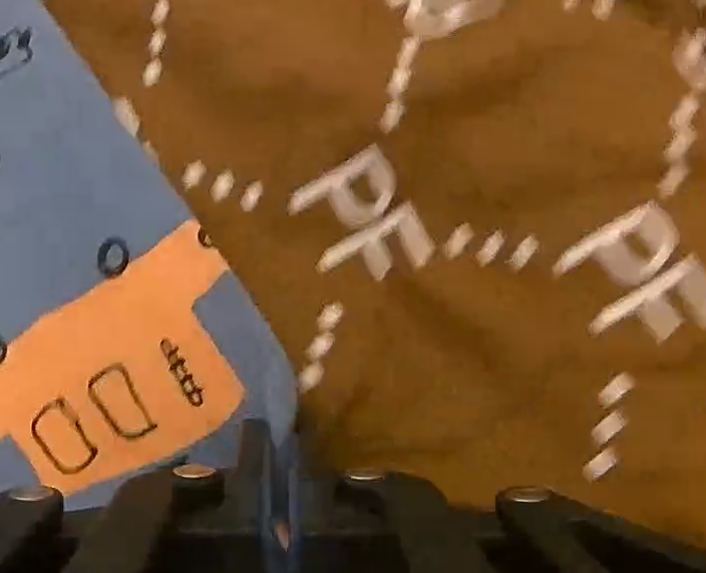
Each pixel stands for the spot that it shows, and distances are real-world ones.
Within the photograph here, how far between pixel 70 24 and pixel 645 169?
15.2 cm

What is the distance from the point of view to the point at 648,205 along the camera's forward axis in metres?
0.164

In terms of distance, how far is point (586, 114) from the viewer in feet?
0.561

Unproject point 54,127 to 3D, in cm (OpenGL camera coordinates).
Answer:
(-7.0, 3.8, -16.4)

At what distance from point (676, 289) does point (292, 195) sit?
0.093 meters

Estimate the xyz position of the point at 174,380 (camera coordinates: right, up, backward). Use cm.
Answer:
(-3.7, -2.0, -15.1)

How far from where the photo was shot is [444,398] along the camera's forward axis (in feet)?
0.534

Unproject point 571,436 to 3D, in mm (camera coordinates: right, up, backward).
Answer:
(48, -33, -156)

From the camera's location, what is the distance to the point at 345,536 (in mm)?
95

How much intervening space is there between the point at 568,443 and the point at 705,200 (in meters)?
0.064

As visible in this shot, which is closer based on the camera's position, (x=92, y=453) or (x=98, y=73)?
(x=92, y=453)

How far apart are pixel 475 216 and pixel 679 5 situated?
0.078 meters

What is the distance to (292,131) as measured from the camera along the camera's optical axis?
0.598ft

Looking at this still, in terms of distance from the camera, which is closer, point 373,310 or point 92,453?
point 92,453

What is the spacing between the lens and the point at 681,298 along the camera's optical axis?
0.517ft

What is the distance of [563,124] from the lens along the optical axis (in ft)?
0.565

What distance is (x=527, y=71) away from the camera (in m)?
0.174

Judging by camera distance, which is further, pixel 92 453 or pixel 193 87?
pixel 193 87

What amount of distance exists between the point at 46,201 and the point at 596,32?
0.139m

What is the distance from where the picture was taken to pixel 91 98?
167 mm
